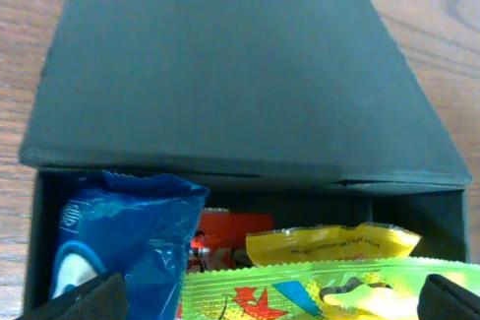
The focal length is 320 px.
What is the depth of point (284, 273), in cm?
12.3
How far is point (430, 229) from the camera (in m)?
0.19
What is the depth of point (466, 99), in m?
0.29
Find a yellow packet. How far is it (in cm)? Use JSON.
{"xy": [369, 241], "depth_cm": 17.4}
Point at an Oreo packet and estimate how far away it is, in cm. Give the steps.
Pixel: (131, 217)
Edge pixels: (58, 241), (183, 274)
Apparent span = √((183 - 58)² + (274 - 241)²) = 129 px
Physical span ≈ 4.0 cm
Depth = focal length · physical span / apparent span = 320 · 4.0 / 129 = 9.9 cm
